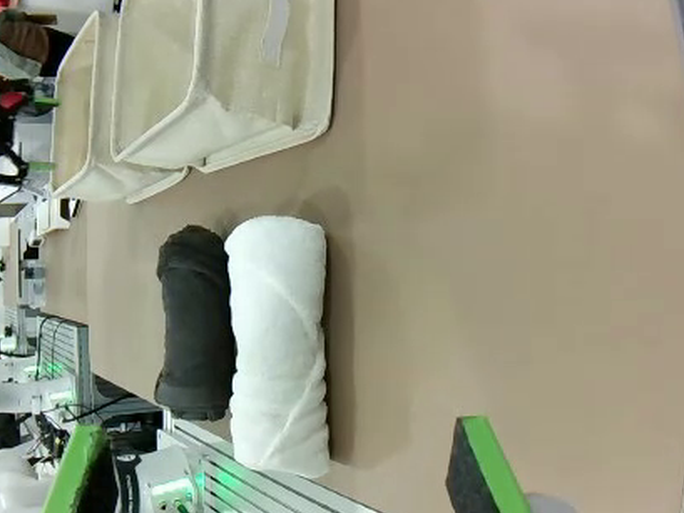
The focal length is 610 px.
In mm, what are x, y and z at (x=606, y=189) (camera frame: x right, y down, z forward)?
(147, -38, 315)

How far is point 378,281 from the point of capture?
469mm

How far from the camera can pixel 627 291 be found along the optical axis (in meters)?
0.303

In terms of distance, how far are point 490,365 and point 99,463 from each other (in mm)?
289

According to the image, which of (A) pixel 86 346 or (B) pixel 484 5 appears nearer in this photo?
(B) pixel 484 5

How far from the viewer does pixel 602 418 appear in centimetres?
31.0

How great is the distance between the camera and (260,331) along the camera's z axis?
1.550 feet

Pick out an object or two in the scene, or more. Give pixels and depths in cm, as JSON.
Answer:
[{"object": "tan table", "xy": [507, 206], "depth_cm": 37.1}, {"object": "white towel", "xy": [281, 348], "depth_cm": 47.1}, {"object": "dark grey towel", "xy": [193, 325], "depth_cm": 61.6}]

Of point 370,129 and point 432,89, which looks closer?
point 432,89

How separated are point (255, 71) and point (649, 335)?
1.157 ft

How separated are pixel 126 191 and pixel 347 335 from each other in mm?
506

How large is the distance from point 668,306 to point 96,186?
75.2 centimetres

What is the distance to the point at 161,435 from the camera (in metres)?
1.220

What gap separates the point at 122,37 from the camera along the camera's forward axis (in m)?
0.662

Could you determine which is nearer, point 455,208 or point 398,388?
point 455,208

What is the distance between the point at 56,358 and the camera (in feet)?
7.846

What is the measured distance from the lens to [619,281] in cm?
30.8

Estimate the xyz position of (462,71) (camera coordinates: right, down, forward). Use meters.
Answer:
(0.084, -0.128, 0.402)
